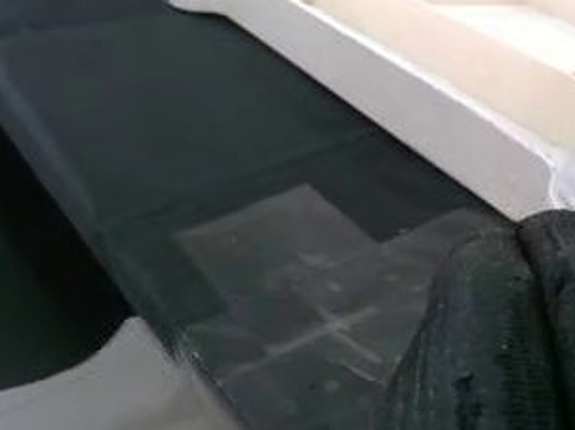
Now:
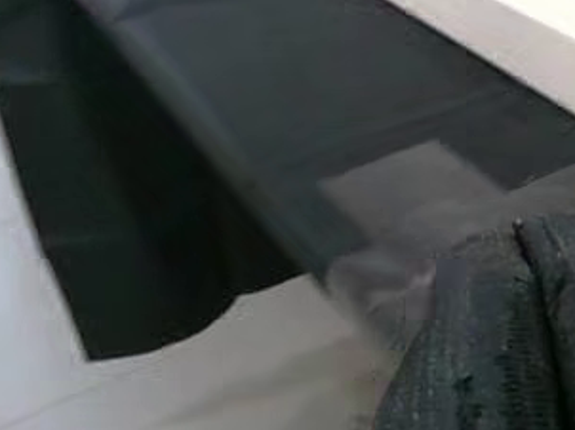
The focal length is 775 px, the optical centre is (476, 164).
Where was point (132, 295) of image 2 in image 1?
[8, 330]
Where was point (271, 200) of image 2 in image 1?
[118, 256]
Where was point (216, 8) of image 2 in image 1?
[79, 33]
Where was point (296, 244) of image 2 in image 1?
[144, 306]
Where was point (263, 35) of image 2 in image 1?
[129, 64]
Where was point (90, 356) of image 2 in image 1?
out of view
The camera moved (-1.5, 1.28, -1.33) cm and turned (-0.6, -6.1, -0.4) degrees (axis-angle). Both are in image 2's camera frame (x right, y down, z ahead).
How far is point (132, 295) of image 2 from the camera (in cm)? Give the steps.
Match in image 1: (8, 330)
Lens distortion: too large to triangulate
Estimated depth ≈ 82.7 cm
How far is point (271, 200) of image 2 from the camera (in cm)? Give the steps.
Match in image 1: (118, 256)
Lens distortion: small
With the camera's turn undone = (118, 256) rotated by (0.6, 6.1, 0.4) degrees = (214, 242)
Parallax in x = 214 − 271 = -57 px
Pixels from centre = 214 − 476 = -262 px
Depth = (focal length × move right − pixels from centre × move ahead) / parallax = (775 × (-1.5) − (-262) × (-1.33)) / (-57) = (-1162.5 − 348.46) / (-57) = -1510.96 / (-57) = 26.5 cm
